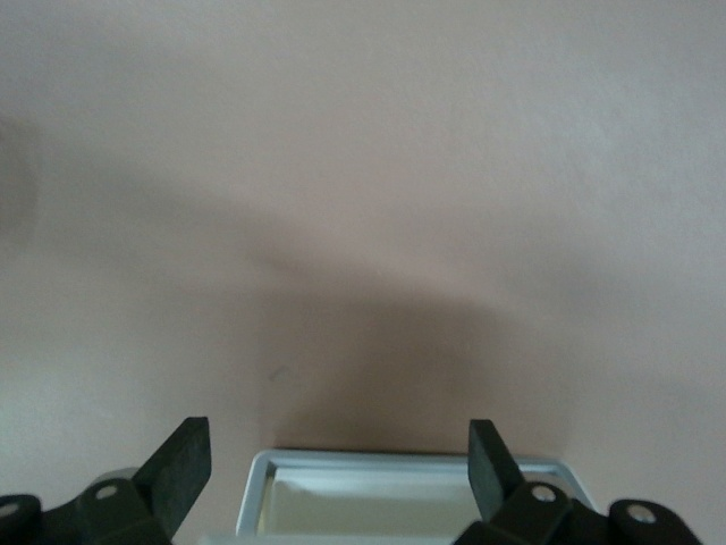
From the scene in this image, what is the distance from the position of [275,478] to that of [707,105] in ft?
1.384

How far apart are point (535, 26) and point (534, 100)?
43mm

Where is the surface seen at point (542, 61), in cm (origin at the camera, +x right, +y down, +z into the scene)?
(11.2, -13.6, 27.6)

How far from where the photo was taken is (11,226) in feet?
1.015

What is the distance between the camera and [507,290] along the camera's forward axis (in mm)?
338

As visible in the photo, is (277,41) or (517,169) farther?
(517,169)

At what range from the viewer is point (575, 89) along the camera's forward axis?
0.283 m

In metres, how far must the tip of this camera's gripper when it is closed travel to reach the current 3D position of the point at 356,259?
0.178

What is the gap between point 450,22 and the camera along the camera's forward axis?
267 millimetres

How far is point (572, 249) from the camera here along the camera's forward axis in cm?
32.6

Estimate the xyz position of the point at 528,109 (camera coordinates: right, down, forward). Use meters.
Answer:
(0.106, -0.110, 0.287)

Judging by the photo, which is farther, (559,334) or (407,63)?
(559,334)

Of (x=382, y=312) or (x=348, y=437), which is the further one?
(x=348, y=437)

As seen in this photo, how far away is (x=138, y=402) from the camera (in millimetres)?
370

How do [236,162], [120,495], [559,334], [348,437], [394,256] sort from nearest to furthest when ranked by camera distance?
1. [120,495]
2. [236,162]
3. [394,256]
4. [559,334]
5. [348,437]

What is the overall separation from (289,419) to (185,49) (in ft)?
0.951

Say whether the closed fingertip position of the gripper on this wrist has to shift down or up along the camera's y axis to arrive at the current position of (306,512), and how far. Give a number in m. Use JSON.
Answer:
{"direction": "down", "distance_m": 0.127}

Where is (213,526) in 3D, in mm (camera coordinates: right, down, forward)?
(-150, 245, 429)

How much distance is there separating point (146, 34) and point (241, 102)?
2.60 inches

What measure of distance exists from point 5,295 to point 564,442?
0.479 m

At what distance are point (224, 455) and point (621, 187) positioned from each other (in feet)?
1.283

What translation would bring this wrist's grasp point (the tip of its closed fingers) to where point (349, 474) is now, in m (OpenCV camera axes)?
(-0.004, 0.108, 0.216)

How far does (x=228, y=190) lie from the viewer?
303 mm

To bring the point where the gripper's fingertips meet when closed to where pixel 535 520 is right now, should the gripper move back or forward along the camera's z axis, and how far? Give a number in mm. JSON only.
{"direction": "back", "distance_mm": 69}

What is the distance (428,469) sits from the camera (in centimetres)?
38.7

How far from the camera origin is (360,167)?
299 millimetres

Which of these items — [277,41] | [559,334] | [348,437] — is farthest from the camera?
[348,437]
